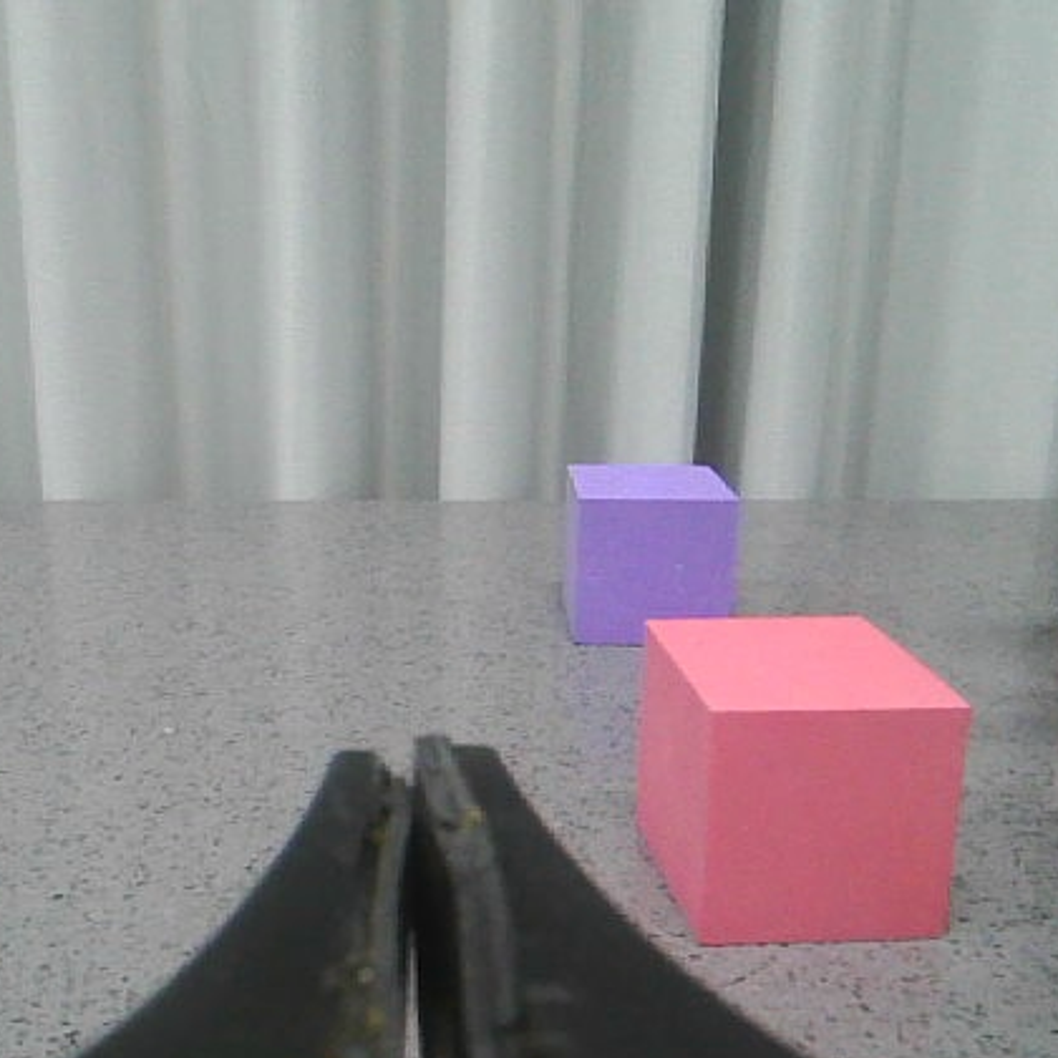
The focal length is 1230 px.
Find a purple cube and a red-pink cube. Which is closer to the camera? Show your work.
Purple cube: at (648, 527), depth ≈ 47.5 cm
Red-pink cube: at (799, 741), depth ≈ 28.4 cm
Compare the depths: 28.4 < 47.5
Closer: red-pink cube
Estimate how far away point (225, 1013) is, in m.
0.064
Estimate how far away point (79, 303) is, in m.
0.703
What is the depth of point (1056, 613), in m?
0.526
